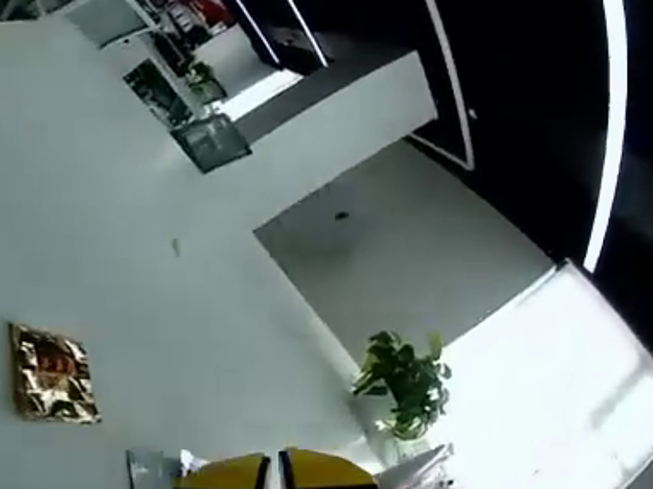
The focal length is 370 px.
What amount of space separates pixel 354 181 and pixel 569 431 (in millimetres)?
3263

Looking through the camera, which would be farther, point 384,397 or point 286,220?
point 286,220

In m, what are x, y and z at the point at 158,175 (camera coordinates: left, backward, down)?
(0.311, -0.627, -0.137)

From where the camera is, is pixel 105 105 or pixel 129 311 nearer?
pixel 129 311

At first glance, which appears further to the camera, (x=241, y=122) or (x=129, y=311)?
(x=241, y=122)

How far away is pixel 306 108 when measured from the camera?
2.832 m

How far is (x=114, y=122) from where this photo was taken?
1.804 ft

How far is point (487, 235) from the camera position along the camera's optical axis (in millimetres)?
3110

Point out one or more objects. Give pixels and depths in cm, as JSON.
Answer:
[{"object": "gold foil sachet", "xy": [54, 374], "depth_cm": 16.4}]

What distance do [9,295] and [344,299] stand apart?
306.3cm

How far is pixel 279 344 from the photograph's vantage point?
2.333 ft

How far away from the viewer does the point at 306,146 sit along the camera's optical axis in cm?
301.9

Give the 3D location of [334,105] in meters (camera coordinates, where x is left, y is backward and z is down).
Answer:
(-0.089, -2.880, -1.161)

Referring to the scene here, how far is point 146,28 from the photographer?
4.476ft

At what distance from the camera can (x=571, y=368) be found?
84.71 inches

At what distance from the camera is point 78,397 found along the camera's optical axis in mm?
173

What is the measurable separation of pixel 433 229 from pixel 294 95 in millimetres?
1764

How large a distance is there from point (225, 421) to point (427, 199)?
3513 mm
